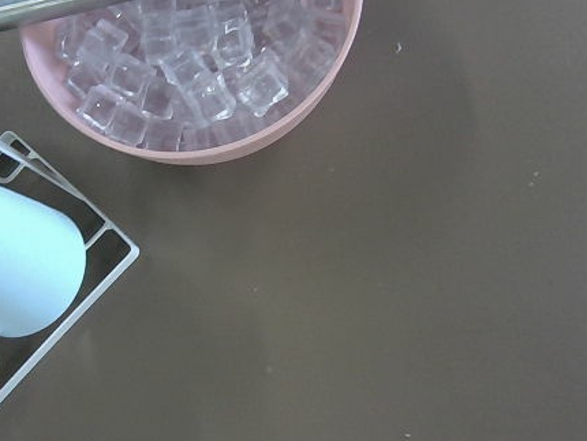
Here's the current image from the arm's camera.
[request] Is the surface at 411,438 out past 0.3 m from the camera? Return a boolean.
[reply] True
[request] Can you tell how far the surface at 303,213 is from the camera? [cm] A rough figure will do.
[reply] About 42 cm from the camera.
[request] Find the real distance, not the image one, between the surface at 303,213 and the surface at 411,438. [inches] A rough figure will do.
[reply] Around 6 in, point to point.
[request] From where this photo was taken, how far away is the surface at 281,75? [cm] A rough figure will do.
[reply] Depth: 37 cm.
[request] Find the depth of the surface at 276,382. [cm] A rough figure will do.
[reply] Maybe 40 cm.
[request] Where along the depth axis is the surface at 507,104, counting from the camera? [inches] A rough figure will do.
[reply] Maybe 17 in.
